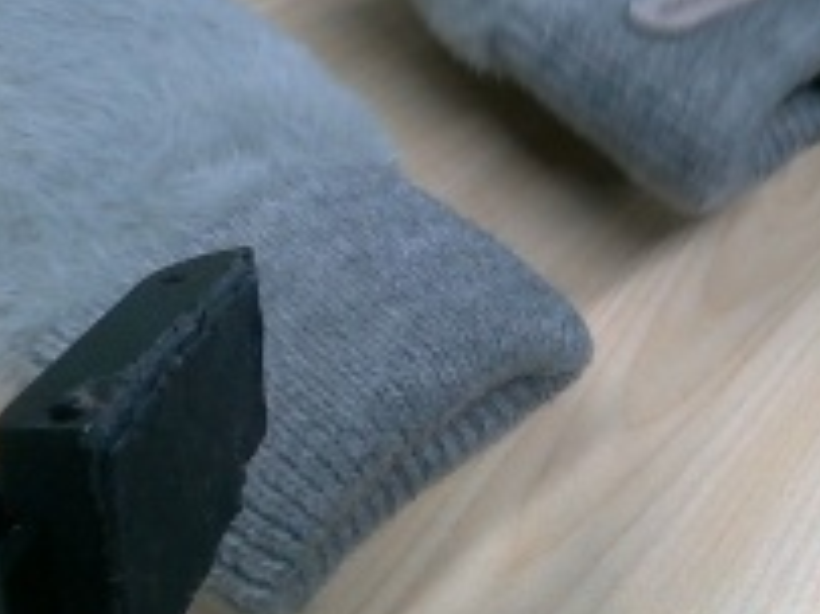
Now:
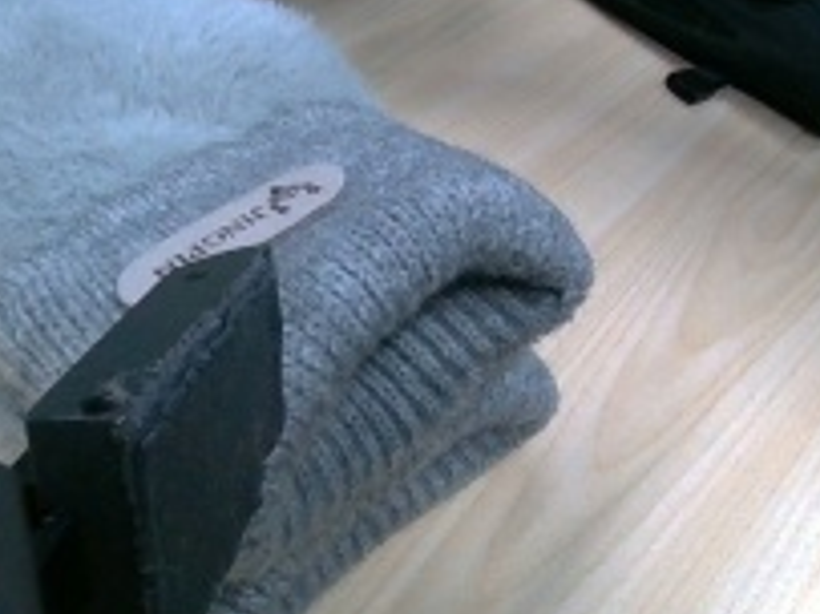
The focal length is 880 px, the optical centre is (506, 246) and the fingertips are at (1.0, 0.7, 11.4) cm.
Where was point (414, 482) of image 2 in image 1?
[445, 437]
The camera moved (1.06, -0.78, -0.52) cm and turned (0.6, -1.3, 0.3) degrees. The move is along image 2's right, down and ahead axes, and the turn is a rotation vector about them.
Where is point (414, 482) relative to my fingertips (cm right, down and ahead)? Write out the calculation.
Same point in image 1: (445, 437)
Lens distortion: small
With the camera's turn undone = (445, 437) rotated by (-0.6, 1.3, -0.3) degrees = (466, 447)
Disparity in x = 466 - 414 = 52 px
Pixels from centre = 466 - 506 = -40 px
Depth = (focal length · move right - pixels from centre · move ahead) / disparity = (880 · 1.06 - (-40) · (-0.52)) / 52 = (932.8 - 20.8) / 52 = 912 / 52 = 17.5 cm
Right of the camera = (x - centre x) · depth / focal length = (414 - 506) · 17.5 / 880 = -1.8 cm
Down from the camera = (y - centre y) · depth / focal length = (482 - 246) · 17.5 / 880 = 4.7 cm
From the fingertips = (right, down, depth) - fingertips = (-1.8, 4.7, 17.5) - (1.0, 0.7, 11.4) = (-2.8, 4.0, 6.1) cm
Between the fingers? no
